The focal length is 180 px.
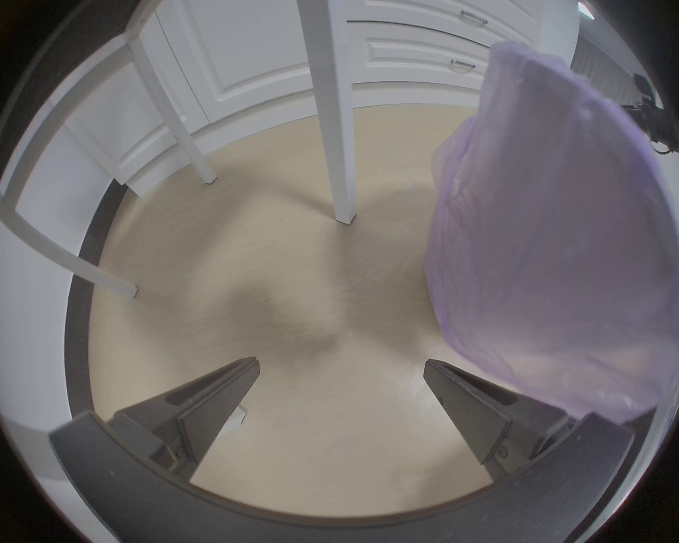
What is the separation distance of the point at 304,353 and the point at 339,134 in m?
0.25

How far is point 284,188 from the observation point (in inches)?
12.97

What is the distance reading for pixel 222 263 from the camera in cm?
27.9

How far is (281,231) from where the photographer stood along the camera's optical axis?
290 millimetres

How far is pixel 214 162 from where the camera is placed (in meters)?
0.41

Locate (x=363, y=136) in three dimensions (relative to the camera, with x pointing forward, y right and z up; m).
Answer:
(0.381, 0.059, 0.331)

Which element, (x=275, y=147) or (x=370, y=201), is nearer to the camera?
(x=370, y=201)

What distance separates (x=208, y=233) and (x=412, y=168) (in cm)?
42.8

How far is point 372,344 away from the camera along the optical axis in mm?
216

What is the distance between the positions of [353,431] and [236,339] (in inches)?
7.76

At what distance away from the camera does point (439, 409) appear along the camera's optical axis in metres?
0.18

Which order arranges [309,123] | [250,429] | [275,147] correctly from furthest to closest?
[309,123], [275,147], [250,429]

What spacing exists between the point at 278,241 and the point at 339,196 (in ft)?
0.40

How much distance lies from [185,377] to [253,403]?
131 millimetres

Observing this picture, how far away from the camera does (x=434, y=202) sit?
29.1cm

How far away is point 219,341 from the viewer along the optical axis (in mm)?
230

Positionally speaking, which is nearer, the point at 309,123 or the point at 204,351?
the point at 204,351

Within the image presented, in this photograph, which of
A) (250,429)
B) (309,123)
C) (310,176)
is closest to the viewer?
(250,429)

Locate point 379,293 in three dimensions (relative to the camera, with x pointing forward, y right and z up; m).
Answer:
(0.239, 0.054, -0.028)

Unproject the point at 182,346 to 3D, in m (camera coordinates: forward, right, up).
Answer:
(0.230, -0.257, -0.121)

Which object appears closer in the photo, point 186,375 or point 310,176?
point 186,375

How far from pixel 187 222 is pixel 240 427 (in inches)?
16.15

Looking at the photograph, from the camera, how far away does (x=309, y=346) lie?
221 mm
